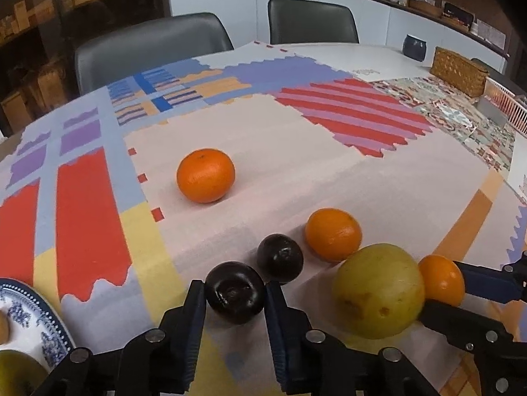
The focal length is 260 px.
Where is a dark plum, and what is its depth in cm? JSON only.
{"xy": [234, 295], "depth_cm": 11.1}
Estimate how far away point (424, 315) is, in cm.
10.5
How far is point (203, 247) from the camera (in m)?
0.162
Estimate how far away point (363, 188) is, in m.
0.188
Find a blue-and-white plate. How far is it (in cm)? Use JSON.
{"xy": [25, 295], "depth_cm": 12.6}
